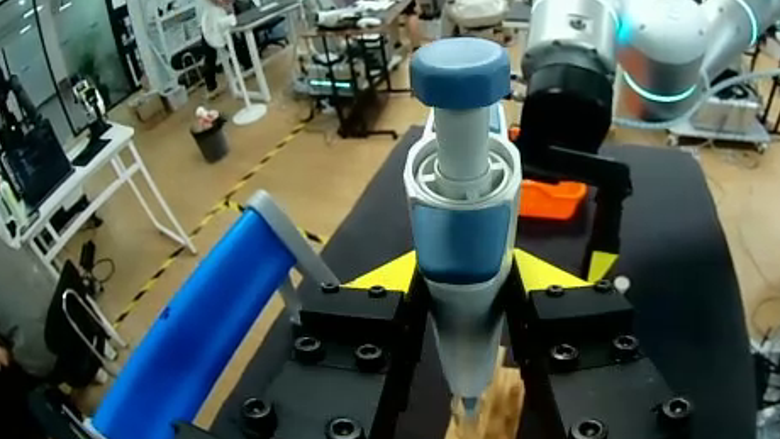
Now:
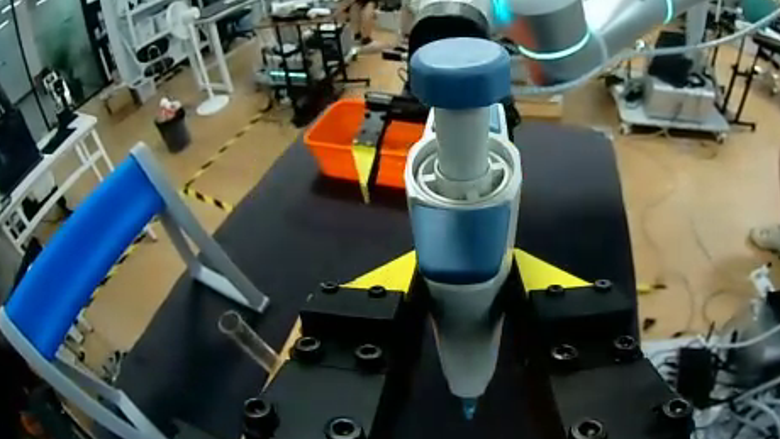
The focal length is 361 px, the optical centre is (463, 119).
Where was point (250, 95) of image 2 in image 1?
[288, 104]
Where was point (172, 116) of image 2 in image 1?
[209, 125]
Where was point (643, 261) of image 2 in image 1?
hidden
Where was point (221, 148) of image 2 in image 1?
[262, 159]
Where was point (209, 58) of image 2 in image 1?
[244, 66]
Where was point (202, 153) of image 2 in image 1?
[242, 163]
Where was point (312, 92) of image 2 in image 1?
[356, 102]
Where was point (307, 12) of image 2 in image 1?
[357, 22]
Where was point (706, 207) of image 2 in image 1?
[751, 217]
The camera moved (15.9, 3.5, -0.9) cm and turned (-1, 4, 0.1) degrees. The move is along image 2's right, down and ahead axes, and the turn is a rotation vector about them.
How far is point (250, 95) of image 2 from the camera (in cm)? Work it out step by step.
Match in image 1: (288, 104)
Lens distortion: too large to triangulate
Depth ≈ 269.5 cm
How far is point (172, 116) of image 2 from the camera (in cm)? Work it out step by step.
Match in image 1: (209, 125)
Lens distortion: too large to triangulate
Depth ≈ 193.0 cm
